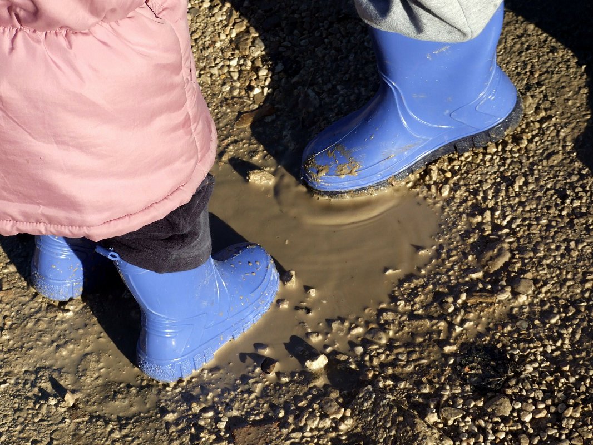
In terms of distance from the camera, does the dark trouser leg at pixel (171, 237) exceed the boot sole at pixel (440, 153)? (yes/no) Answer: No.
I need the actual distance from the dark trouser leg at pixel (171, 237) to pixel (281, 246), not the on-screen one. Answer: 21.9 cm.
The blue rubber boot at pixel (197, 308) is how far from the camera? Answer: 89.4 cm.
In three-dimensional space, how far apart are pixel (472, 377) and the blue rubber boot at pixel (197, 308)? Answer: 27.7 cm.
